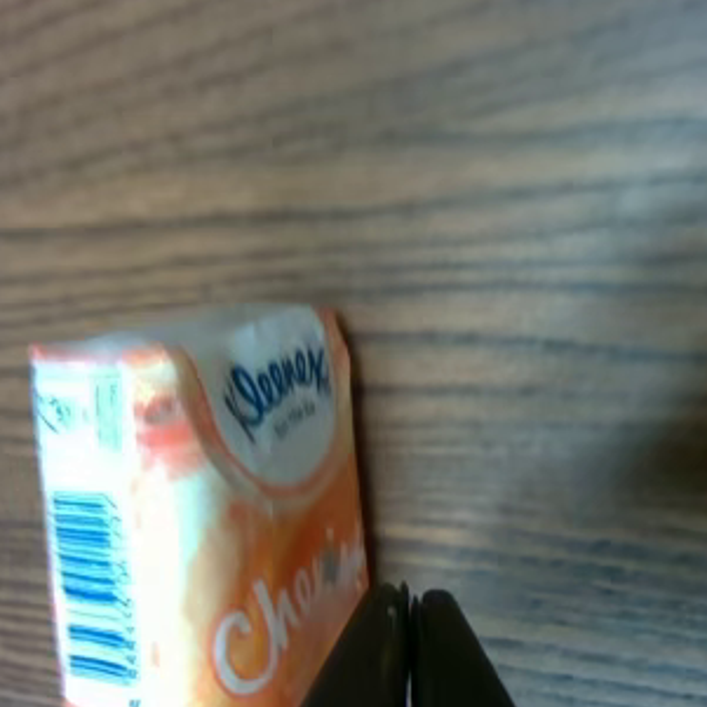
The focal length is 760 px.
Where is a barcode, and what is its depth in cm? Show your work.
Pixel: (85, 517)
Edges: (85, 493), (104, 680)
Size in pixels = sqrt((104 - 85)**2 + (680 - 493)**2) = 188 px
True size ~ 2.5 cm
Distance = focal length * true size / size in pixels = 760 * 2.5 / 188 = 10.1 cm
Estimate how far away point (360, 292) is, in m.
0.140
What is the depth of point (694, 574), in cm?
12.2
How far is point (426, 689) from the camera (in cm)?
6.7
